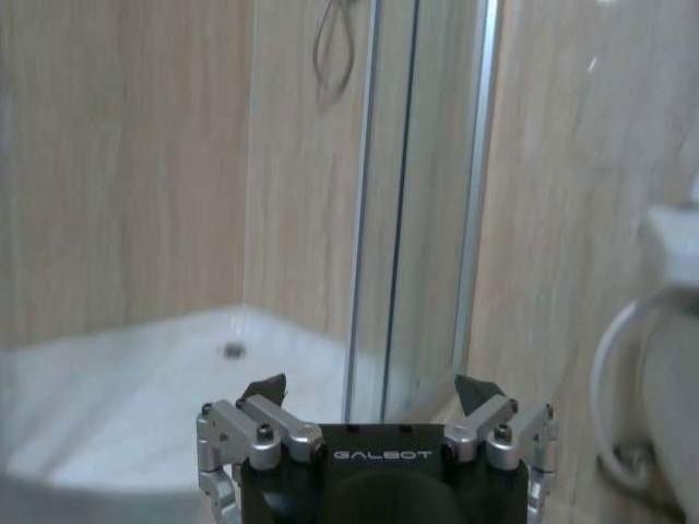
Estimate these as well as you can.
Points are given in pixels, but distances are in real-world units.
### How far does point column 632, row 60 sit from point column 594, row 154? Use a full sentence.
From point column 594, row 154 to point column 632, row 60 it is 5.6 inches.

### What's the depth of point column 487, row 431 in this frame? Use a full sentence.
Point column 487, row 431 has a depth from the camera of 5.7 inches.

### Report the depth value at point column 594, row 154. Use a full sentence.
The z-distance from the camera to point column 594, row 154 is 29.2 inches.

